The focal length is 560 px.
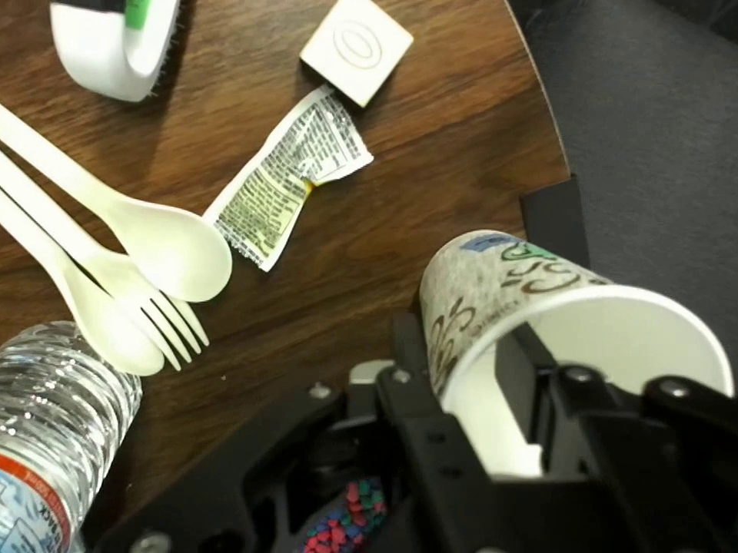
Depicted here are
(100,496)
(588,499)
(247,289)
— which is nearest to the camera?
(588,499)

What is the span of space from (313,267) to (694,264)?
99.5 cm

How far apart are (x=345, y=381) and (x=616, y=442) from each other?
0.649 ft

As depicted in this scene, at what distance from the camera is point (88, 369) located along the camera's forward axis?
226mm

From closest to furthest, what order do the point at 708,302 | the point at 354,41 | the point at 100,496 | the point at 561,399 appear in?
the point at 561,399, the point at 354,41, the point at 100,496, the point at 708,302

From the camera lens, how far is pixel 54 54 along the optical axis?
0.218 meters

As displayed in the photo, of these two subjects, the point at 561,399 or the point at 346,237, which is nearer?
the point at 561,399

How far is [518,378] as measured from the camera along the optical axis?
0.501 feet

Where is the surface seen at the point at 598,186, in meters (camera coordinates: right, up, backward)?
(0.396, 0.156, -0.983)

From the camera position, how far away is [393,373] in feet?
0.421

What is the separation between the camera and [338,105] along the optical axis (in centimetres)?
23.3

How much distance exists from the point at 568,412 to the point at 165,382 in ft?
0.704

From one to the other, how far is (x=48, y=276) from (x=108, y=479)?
0.116 meters

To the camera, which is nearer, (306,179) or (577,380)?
(577,380)

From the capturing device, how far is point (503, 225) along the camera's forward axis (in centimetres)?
26.5

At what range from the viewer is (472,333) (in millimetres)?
166

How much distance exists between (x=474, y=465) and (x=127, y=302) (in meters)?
0.198

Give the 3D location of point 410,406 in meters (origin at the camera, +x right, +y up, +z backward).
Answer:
(0.008, -0.026, -0.114)

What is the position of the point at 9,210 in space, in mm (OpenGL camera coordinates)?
(-146, 27, -227)

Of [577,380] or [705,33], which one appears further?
[705,33]

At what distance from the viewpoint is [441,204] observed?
258 mm

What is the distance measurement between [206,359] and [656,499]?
8.91 inches

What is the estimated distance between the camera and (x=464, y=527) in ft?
0.243
